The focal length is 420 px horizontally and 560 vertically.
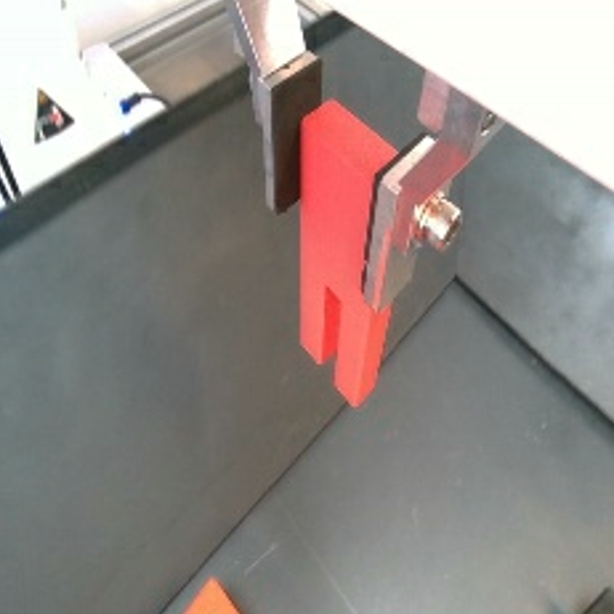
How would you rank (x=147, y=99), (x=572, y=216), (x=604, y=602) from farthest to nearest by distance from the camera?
(x=147, y=99)
(x=572, y=216)
(x=604, y=602)

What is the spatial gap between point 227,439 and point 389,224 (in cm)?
23.6

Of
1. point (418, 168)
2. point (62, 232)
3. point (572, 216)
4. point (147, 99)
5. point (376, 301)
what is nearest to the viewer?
point (418, 168)

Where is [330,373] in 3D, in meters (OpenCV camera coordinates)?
(0.021, 0.043, 0.359)

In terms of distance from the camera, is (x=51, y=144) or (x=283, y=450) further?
(x=51, y=144)

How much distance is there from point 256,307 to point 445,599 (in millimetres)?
218

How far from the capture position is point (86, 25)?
2.070 feet

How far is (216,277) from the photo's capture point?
0.30 meters

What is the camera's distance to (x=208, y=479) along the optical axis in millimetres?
307

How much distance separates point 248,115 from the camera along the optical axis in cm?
30.7

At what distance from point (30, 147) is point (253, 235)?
216 mm

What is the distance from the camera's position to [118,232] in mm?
266

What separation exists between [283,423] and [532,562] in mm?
212

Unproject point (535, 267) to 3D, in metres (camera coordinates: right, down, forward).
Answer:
(0.218, -0.028, 0.394)

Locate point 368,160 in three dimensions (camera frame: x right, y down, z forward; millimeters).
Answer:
(19, -34, 131)

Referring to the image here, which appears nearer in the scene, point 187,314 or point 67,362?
point 67,362

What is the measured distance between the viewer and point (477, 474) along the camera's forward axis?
0.35 m

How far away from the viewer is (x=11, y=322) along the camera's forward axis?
0.782 feet

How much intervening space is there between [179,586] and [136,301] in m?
0.16

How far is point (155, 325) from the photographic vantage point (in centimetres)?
28.1

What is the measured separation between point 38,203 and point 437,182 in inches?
9.41

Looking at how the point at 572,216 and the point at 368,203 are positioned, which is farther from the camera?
the point at 572,216

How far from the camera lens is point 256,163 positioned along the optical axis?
0.31 metres
